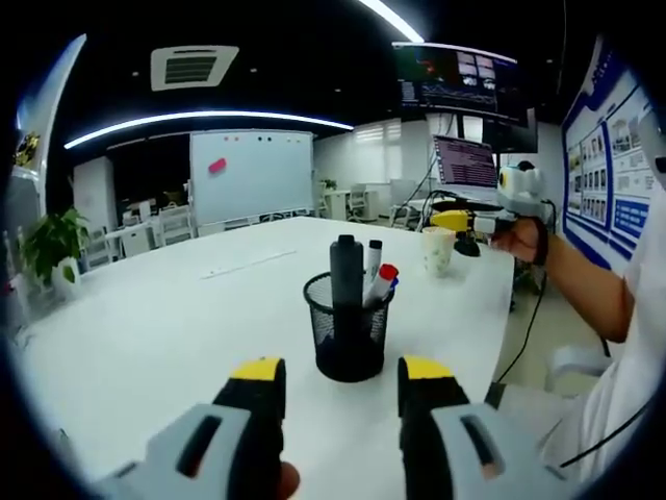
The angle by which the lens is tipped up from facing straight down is 73°.
